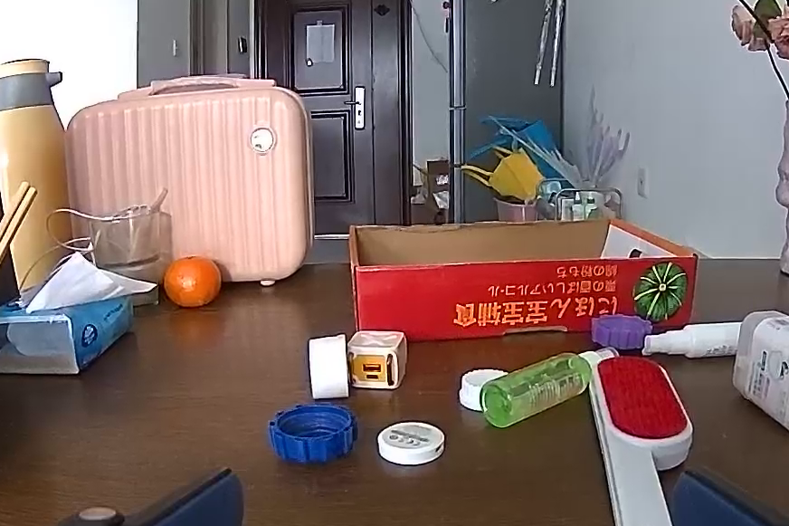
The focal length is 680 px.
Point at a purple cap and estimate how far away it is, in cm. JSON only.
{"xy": [620, 330], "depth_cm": 56.8}
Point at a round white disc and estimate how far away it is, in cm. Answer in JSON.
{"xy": [412, 444], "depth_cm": 40.1}
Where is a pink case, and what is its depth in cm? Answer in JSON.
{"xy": [193, 184], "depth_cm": 74.0}
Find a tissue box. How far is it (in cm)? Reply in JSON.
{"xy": [57, 329], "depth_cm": 50.0}
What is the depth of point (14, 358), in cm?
50.6
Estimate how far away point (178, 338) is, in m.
0.613
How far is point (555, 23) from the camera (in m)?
3.150
